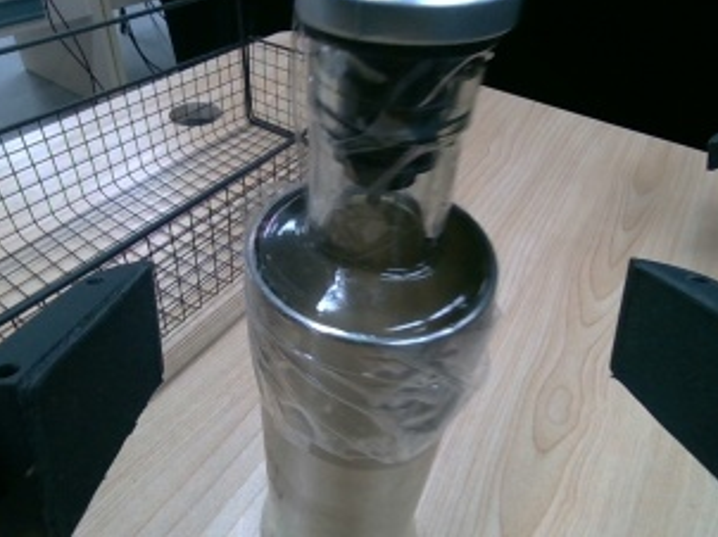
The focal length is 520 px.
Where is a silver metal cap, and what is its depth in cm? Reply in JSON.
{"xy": [383, 5], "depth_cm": 6.7}
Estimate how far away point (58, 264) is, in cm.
32.5
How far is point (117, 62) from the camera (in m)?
1.614
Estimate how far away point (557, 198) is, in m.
0.416
